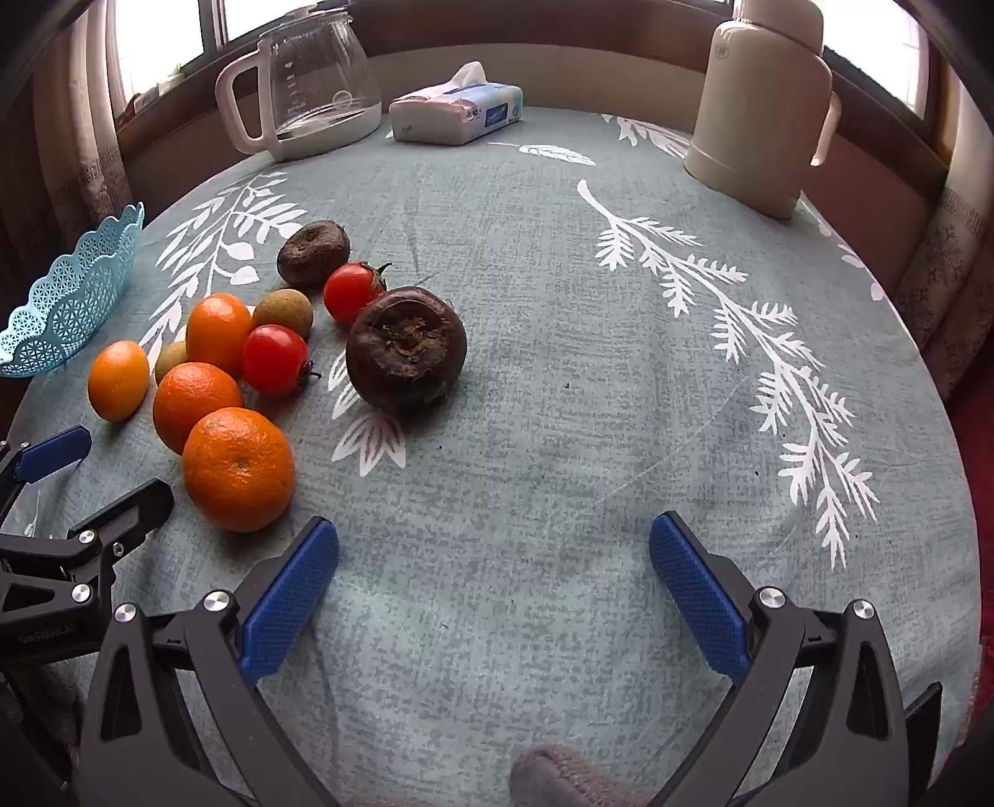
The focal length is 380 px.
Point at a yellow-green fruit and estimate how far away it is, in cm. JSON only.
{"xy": [284, 306], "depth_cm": 14.3}
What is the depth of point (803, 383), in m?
0.138
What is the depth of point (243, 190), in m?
0.285
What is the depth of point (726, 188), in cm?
25.7
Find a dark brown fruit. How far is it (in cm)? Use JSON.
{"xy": [405, 351], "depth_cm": 12.5}
